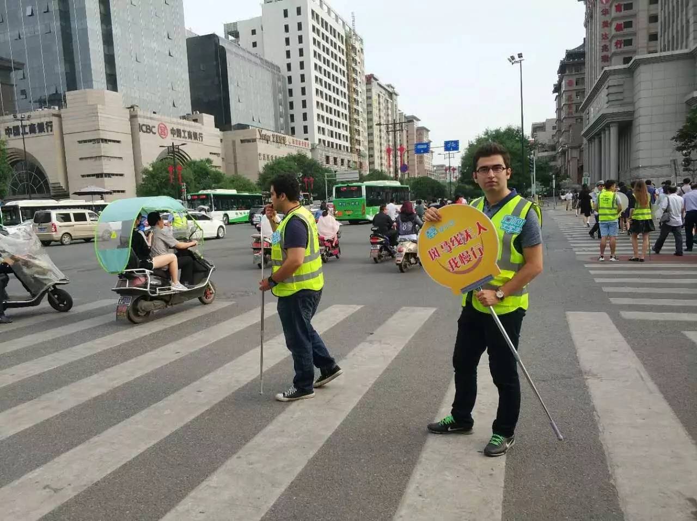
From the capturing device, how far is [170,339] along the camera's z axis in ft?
21.2

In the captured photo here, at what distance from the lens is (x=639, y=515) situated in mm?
2547

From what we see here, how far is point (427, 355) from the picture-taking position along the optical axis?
535cm

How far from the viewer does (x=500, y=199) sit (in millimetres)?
3189

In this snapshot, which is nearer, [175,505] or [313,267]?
[175,505]

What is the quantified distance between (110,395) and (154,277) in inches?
141

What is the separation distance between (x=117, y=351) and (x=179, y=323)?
141 cm

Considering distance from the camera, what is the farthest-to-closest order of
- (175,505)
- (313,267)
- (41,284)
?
(41,284), (313,267), (175,505)

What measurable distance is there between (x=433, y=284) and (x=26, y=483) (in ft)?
25.3

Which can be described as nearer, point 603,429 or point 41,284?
point 603,429

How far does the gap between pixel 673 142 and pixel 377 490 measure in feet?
191

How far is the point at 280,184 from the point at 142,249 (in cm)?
436

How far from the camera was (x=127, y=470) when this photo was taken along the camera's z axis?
3.16 m

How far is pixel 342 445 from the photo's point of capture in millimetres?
3398

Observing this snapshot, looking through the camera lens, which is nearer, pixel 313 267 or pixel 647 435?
pixel 647 435

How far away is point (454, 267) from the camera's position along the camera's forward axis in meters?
3.23

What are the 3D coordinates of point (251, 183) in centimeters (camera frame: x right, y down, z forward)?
(-1292, -1030, 7088)

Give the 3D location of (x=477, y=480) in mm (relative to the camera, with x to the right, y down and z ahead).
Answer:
(709, 1212, 2918)

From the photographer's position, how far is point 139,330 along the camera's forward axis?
7016 millimetres

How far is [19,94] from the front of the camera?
69562 mm

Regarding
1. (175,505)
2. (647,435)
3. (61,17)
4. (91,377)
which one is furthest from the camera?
(61,17)

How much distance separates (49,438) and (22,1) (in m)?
82.4

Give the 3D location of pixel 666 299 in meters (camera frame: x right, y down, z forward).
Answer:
(4.56, 0.57, 7.61)
